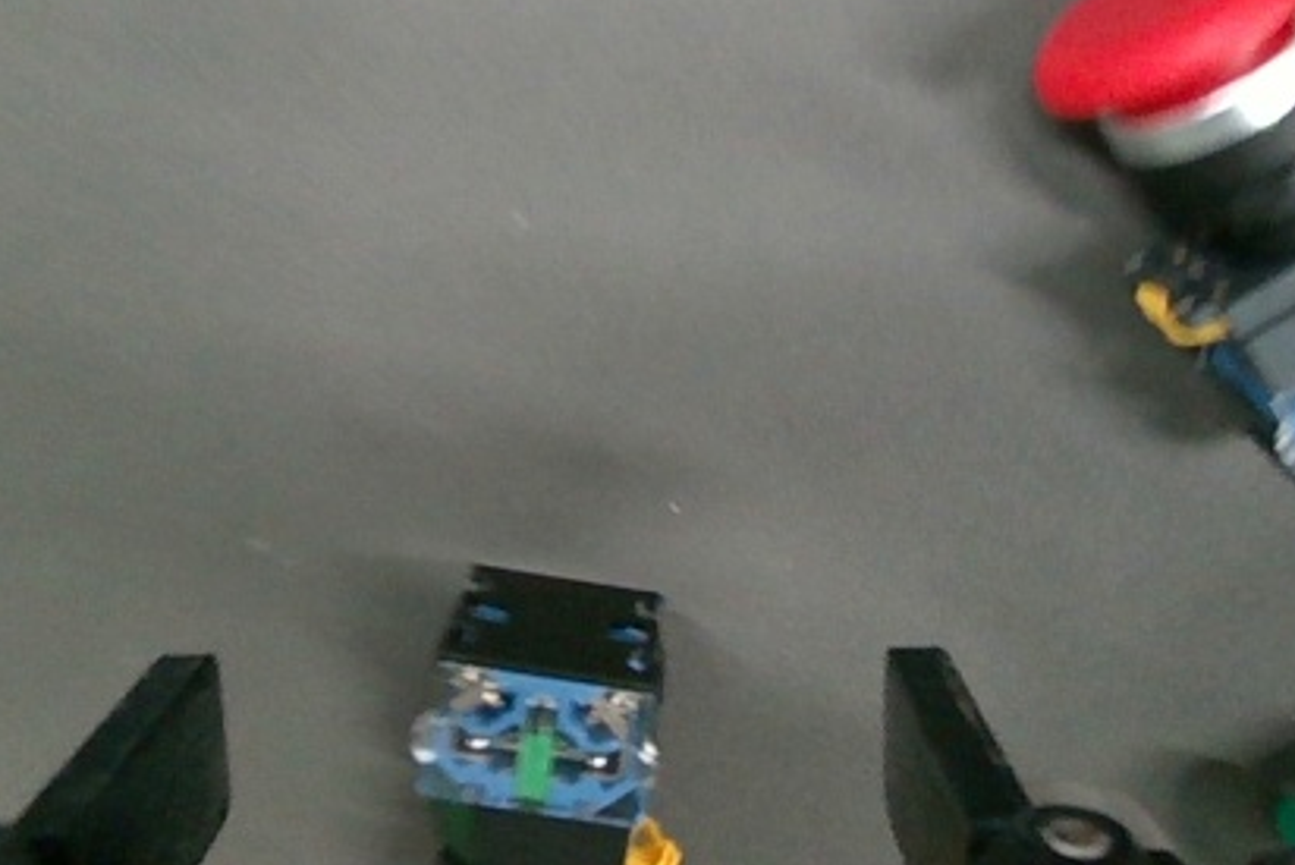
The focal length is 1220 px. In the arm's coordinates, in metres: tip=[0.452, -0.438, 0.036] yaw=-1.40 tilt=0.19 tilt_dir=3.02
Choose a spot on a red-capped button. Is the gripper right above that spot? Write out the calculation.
Red-capped button: at (1202, 11)
Spot straight below the gripper: (568, 682)
Gap right in the image ≈ 0.079 m
Gap up in the image ≈ 0.094 m
Image right, in the arm's axes = (cos(yaw), sin(yaw)) = (cos(-1.40), sin(-1.40)) = (0.170, -0.985)
Image up, in the arm's axes = (-sin(yaw), cos(yaw)) = (0.985, 0.170)
Move = gap right × image right + gap up × image up = 0.079 × (0.170, -0.985) + 0.094 × (0.985, 0.170) = (0.106, -0.062) m
Target = tip + move = (0.452, -0.438) + (0.106, -0.062) = (0.558, -0.500) m
Distance to move = √(0.106² + (-0.062)²) = 0.123 m
Lined up (within 0.02 m)? 0.123 ≥ 0.02, so no
